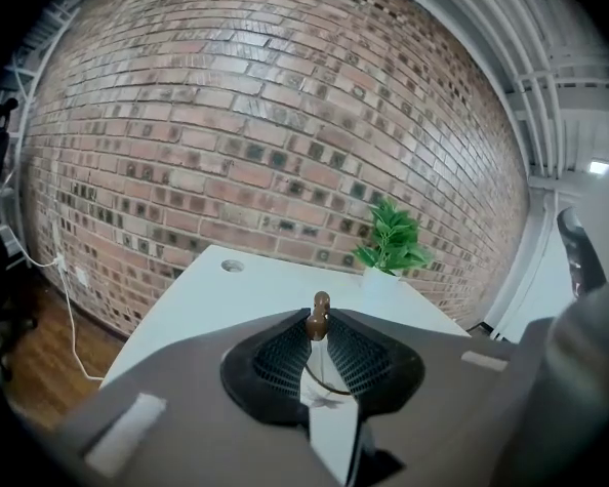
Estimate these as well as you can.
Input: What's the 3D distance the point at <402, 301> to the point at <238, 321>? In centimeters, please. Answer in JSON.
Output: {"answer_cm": 47.9}
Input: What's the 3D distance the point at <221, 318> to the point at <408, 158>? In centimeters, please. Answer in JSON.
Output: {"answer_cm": 68.8}
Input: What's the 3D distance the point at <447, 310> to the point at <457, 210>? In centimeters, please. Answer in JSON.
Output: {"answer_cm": 83.7}
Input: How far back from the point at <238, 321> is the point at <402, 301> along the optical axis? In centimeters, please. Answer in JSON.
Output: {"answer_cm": 20.6}
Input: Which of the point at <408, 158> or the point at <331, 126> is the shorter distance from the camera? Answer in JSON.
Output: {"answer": "point at <331, 126>"}
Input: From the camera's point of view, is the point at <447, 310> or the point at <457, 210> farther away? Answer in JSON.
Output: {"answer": "point at <447, 310>"}
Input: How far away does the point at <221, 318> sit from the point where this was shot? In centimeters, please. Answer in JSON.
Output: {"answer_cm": 22.4}
